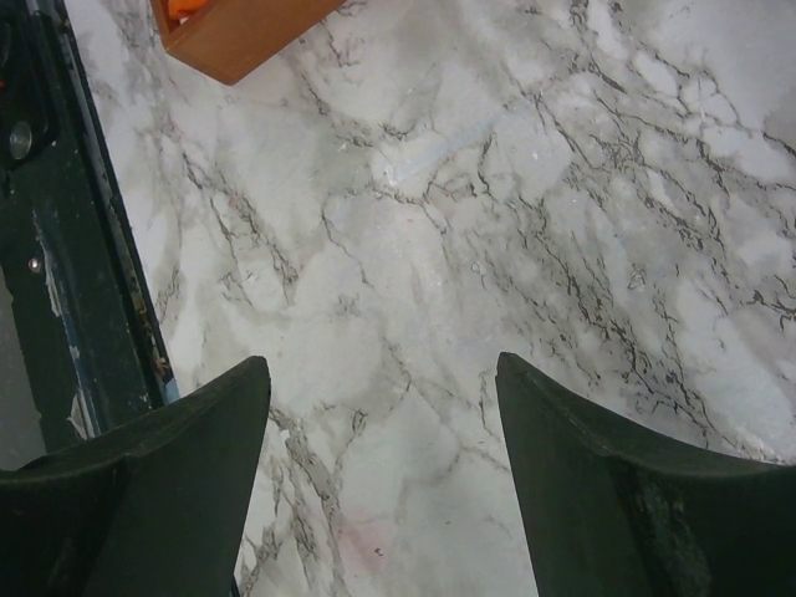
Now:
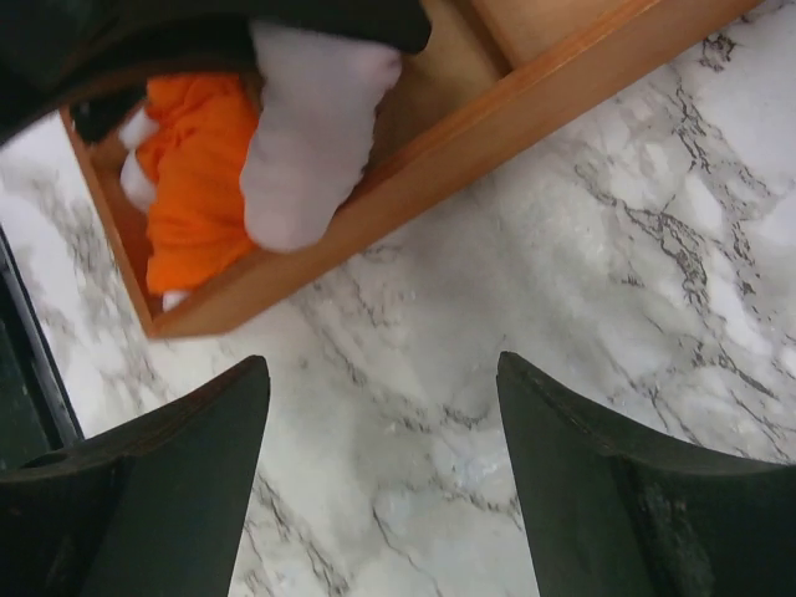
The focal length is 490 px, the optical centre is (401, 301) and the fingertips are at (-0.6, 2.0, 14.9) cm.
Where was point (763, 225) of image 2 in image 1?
out of view
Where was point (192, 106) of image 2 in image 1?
out of view
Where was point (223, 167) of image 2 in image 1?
out of view
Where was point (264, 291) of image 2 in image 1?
[262, 24]
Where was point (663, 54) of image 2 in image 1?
out of view
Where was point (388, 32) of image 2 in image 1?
out of view
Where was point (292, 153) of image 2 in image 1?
out of view
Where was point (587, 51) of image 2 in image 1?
out of view
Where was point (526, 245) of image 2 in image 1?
out of view
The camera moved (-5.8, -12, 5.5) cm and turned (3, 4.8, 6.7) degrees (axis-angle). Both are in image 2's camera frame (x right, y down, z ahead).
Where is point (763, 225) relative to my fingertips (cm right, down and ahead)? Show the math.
Match in image 1: out of view, so can't triangulate
Depth ≈ 16.4 cm
Right of the camera ≈ 12.3 cm
Down from the camera ≈ -2.6 cm
From the fingertips = (right, down, depth) - fingertips = (12.3, -2.6, 16.4) - (-0.6, 2.0, 14.9) = (12.9, -4.6, 1.5) cm
Would closing now pinch that exact spot? no
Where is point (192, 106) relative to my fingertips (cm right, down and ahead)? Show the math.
Match in image 1: out of view, so can't triangulate
Depth ≈ 19.0 cm
Right of the camera = (x - centre x) · depth / focal length = (192 - 401) · 19.0 / 490 = -8.1 cm
Down from the camera = (y - centre y) · depth / focal length = (106 - 301) · 19.0 / 490 = -7.6 cm
From the fingertips = (right, down, depth) - fingertips = (-8.1, -7.6, 19.0) - (-0.6, 2.0, 14.9) = (-7.5, -9.6, 4.1) cm
Would closing now pinch that exact spot? no
